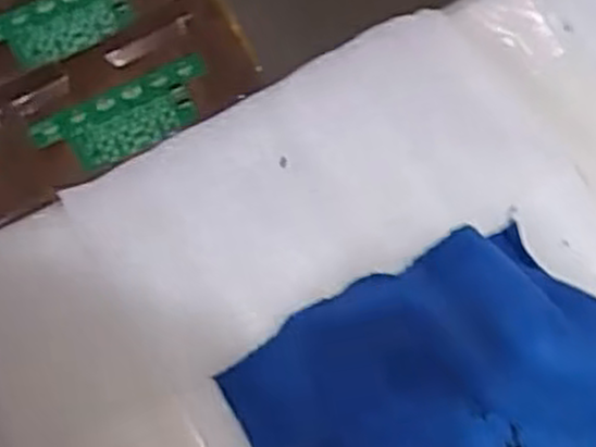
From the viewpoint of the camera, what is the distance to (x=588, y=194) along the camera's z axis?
32.2 cm

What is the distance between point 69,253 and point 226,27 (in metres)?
0.391

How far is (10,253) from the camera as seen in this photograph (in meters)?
0.314

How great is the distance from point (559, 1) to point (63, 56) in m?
0.423

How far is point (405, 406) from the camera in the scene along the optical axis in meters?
0.285

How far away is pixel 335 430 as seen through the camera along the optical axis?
0.282 meters

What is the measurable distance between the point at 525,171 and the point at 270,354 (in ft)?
0.404

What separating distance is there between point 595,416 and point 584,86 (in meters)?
0.134

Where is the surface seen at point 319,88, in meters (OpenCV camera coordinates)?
(0.009, -0.052, 0.336)

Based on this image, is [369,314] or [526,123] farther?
[526,123]

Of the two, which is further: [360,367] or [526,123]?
[526,123]

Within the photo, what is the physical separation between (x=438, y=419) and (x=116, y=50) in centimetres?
47.5

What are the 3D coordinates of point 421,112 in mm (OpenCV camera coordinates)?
(49, -43, 335)

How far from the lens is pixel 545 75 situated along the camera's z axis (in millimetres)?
339

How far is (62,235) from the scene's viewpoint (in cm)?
31.5

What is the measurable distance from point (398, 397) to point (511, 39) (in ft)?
0.506

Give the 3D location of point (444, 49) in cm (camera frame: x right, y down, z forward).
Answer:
(5.9, -6.9, 34.2)

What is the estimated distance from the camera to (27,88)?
65.2 cm

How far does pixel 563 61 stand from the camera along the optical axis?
0.341 metres

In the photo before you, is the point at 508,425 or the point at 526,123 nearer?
the point at 508,425

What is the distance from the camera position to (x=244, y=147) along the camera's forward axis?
0.328 metres
